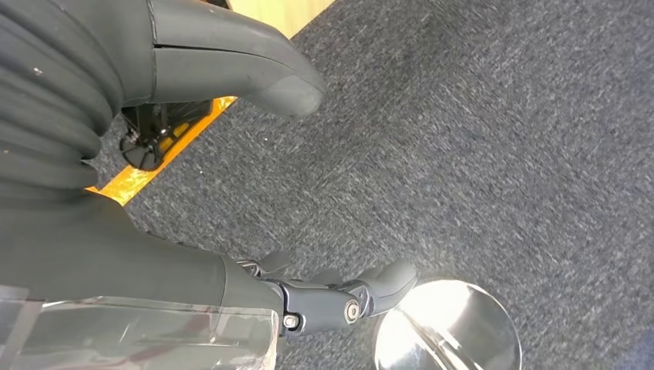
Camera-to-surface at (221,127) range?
73.6 cm
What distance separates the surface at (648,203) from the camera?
71.9 cm
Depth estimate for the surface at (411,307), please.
70.1 cm
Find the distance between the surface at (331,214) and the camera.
72.5 cm
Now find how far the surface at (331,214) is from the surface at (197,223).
29.1 cm
